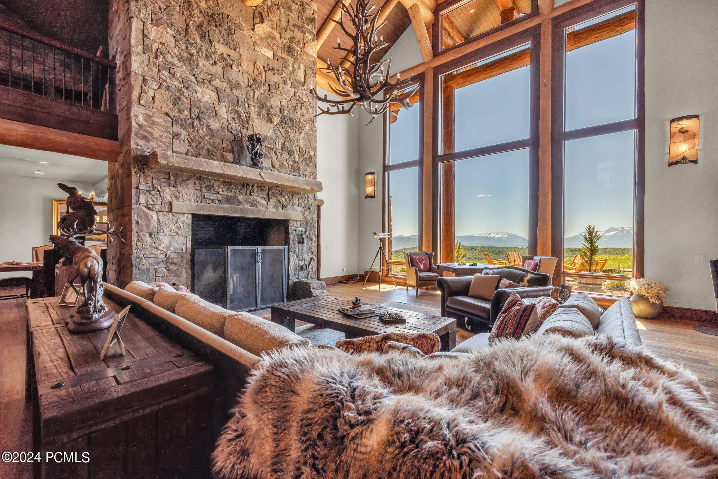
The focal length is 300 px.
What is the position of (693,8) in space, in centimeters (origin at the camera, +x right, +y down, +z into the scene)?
(492, -340, 436)

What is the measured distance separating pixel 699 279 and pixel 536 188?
2.60 m

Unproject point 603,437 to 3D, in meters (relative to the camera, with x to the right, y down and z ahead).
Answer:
(0.45, 0.37, 0.55)

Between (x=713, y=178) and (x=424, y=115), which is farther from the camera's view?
(x=424, y=115)

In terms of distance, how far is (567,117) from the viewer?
553 cm

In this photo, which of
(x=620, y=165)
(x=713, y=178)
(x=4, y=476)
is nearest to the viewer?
(x=4, y=476)

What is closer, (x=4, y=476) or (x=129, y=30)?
(x=4, y=476)

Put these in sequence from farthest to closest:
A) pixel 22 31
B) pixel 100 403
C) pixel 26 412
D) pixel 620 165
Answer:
pixel 620 165 > pixel 22 31 > pixel 26 412 > pixel 100 403

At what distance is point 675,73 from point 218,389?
6997 millimetres

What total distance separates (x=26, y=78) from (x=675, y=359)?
25.3ft

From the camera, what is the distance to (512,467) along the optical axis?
1.50 feet

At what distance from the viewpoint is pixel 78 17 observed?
13.8ft

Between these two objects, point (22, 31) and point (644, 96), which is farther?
point (644, 96)

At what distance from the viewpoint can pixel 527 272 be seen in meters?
3.67

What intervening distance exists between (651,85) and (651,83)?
3 centimetres

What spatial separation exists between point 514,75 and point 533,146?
176 centimetres

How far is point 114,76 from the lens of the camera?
12.5 ft

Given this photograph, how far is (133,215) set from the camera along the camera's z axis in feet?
11.1

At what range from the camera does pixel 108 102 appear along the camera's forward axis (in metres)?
3.85

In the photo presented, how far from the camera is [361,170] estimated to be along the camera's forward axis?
329 inches

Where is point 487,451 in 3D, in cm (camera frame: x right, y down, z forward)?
(21, 35, 49)

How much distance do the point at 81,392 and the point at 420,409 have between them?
979 millimetres

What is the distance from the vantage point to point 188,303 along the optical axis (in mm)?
1693
